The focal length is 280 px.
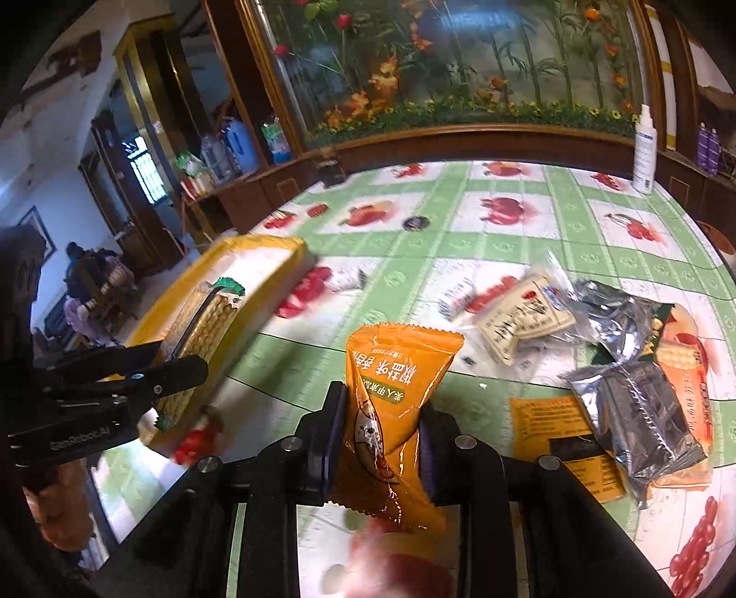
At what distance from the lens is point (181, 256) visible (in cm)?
307.2

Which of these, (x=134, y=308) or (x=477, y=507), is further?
(x=134, y=308)

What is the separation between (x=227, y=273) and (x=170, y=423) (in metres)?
0.31

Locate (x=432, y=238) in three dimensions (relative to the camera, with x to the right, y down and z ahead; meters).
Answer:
(0.068, -0.093, 0.325)

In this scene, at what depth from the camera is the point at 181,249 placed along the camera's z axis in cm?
305.0

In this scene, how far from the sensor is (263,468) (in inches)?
2.61

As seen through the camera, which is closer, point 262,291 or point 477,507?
point 477,507

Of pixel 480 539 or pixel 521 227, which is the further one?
pixel 521 227

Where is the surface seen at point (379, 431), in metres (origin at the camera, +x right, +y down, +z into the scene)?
(0.001, 0.043, 0.100)

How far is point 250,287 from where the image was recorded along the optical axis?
0.35 metres

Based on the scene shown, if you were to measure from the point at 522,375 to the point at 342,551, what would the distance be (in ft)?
0.54

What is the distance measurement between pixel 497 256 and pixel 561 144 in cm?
103.8

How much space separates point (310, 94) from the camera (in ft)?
3.61

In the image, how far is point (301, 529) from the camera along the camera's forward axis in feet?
0.45

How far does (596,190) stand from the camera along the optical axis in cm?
33.1

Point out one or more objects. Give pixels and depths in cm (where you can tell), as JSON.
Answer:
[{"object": "white labelled bag", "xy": [525, 318], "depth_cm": 15.8}, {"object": "yellow box", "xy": [258, 258], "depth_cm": 39.5}, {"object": "orange snack bag", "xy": [396, 400], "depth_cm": 10.2}, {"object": "spray bottle", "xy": [644, 152]}, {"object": "green fruit-print table", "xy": [506, 258], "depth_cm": 26.6}, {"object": "orange leaflet", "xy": [561, 428], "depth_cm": 12.3}]

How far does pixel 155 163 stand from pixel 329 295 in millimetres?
2462

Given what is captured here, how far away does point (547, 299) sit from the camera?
6.22 inches
